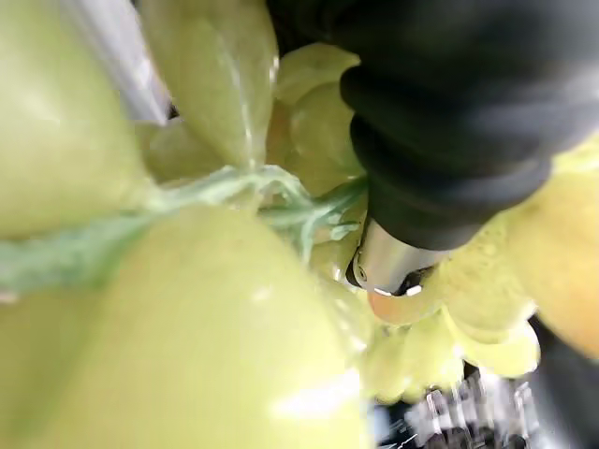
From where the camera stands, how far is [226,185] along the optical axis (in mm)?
72

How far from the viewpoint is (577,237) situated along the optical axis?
8.3 centimetres

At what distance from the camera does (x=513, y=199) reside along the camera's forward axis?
0.06 m

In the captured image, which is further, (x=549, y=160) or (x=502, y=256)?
(x=502, y=256)

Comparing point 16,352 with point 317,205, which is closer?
point 16,352

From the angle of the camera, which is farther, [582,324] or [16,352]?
[582,324]

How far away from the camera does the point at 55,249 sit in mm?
55

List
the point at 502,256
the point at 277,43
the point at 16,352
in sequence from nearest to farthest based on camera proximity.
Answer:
the point at 16,352, the point at 277,43, the point at 502,256

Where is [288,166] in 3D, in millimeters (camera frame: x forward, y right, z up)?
(95, -6, 24)

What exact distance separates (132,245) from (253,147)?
3.6 centimetres

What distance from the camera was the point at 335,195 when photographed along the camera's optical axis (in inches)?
3.51

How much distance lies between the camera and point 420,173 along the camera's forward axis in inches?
2.48

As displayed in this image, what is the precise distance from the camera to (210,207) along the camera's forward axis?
6.9 cm

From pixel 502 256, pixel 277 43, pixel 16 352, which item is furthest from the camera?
pixel 502 256

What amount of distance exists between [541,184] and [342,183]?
49mm

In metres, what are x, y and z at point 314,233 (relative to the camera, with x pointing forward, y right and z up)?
(0.091, 0.003, 0.002)

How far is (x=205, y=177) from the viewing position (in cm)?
7.5

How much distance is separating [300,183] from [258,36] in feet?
0.12

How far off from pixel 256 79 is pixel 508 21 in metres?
0.05

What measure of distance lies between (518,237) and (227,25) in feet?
0.34

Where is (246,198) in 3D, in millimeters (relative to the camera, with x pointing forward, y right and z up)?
(77, -16, 11)

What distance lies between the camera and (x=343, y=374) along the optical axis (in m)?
0.07
